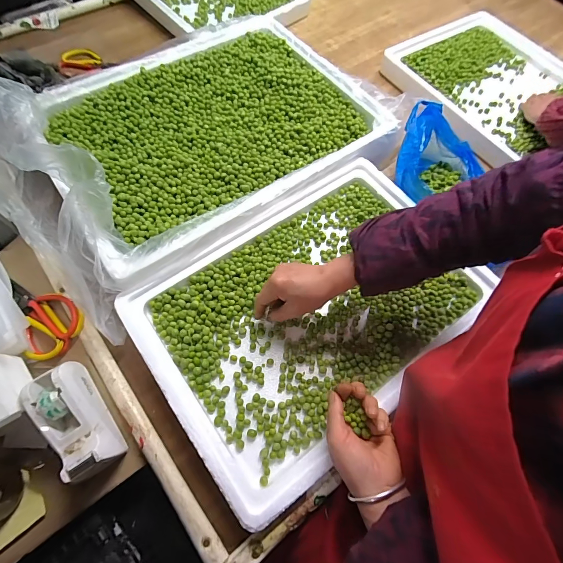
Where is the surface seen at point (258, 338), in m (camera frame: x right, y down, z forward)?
(-0.034, 0.085, 0.485)

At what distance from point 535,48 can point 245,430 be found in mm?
1153

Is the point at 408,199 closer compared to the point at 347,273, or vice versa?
the point at 347,273

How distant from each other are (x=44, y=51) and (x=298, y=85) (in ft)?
2.067

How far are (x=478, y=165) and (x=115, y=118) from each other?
2.380ft

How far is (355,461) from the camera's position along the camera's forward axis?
1.135 ft

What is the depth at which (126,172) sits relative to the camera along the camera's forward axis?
573 mm

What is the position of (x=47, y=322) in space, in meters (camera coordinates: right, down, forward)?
(-0.345, 0.061, 0.472)

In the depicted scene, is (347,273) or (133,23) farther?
(133,23)

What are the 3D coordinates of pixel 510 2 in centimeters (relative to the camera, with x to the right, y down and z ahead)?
(70.9, -86.6, 102.1)

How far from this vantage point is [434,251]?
1.237 ft

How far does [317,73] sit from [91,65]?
533mm

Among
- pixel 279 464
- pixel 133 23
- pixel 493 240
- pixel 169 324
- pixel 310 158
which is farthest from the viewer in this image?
pixel 133 23

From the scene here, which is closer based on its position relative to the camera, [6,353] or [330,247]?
[6,353]

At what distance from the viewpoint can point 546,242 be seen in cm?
24.9

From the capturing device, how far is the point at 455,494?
0.799 ft

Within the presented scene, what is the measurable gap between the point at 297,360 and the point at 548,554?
0.325 meters

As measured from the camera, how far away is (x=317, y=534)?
406mm

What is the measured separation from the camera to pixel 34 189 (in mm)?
543

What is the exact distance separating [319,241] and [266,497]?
382mm

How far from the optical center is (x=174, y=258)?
492 millimetres

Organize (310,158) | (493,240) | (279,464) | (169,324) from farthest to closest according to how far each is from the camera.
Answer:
(310,158) > (169,324) > (279,464) > (493,240)

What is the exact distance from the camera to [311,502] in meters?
0.398
